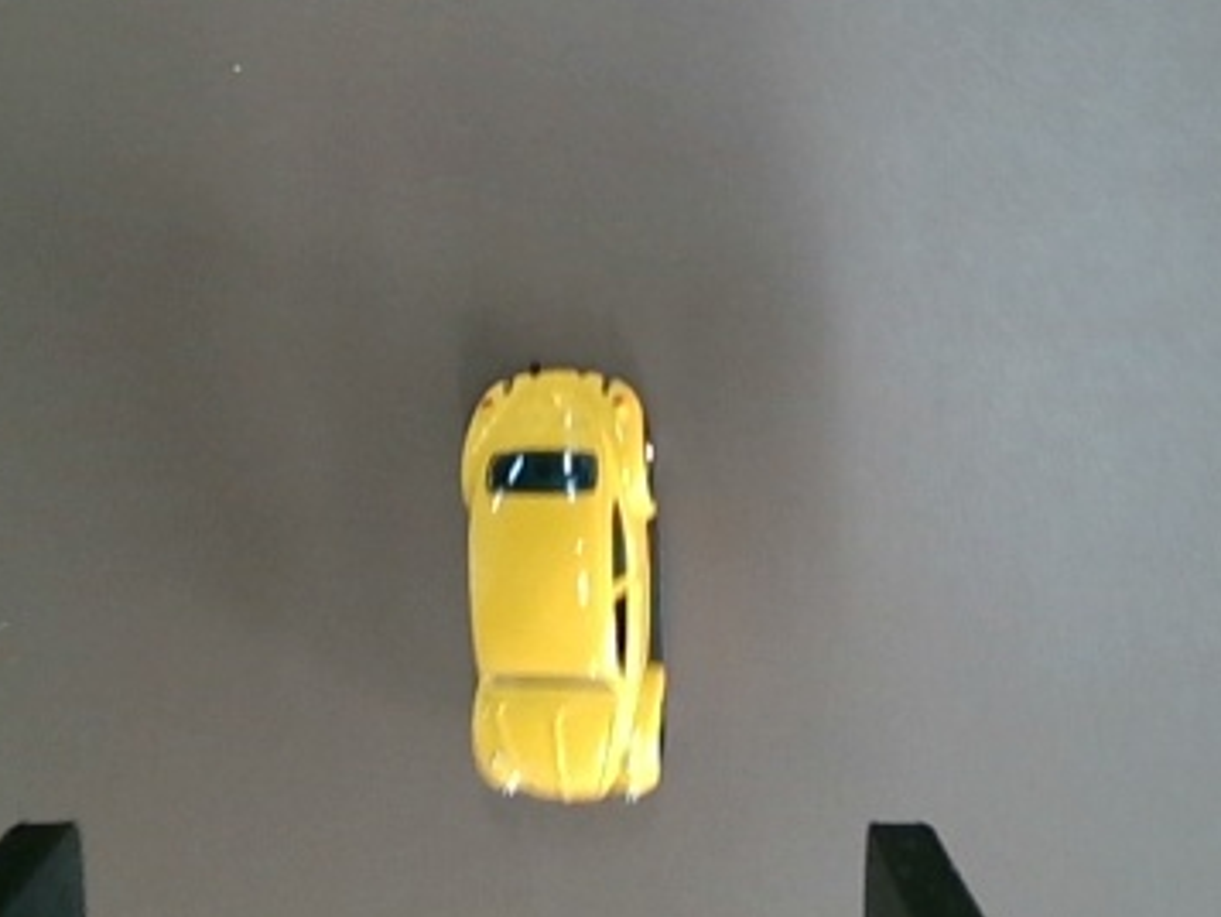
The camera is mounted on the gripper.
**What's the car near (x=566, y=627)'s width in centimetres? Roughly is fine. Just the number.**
4

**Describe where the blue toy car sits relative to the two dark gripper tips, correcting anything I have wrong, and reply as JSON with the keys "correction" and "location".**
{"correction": "The toy car is yellow, not blue.", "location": "Above and between the two dark gripper tips in the image"}

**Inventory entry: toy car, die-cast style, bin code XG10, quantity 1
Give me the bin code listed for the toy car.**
Bin code XG10

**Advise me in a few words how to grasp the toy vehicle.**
Grip gently across its two long sides.

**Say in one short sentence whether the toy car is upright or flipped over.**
The toy car is upright, with its roof facing up.

